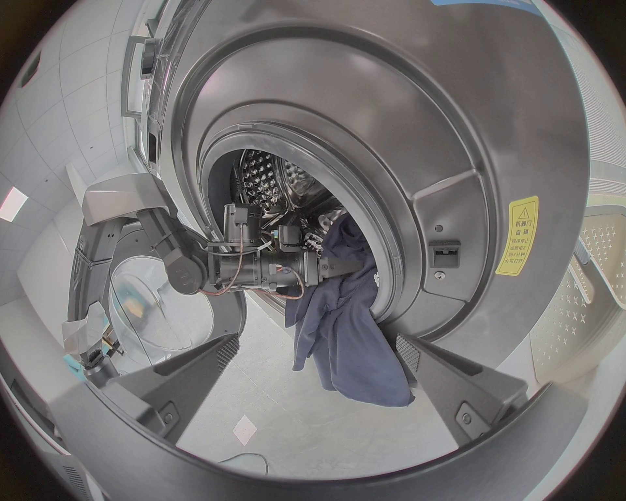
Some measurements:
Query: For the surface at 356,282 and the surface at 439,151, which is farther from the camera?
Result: Probably the surface at 356,282.
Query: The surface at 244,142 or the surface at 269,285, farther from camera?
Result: The surface at 269,285 is more distant.
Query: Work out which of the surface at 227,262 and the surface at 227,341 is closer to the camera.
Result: The surface at 227,341 is nearer.
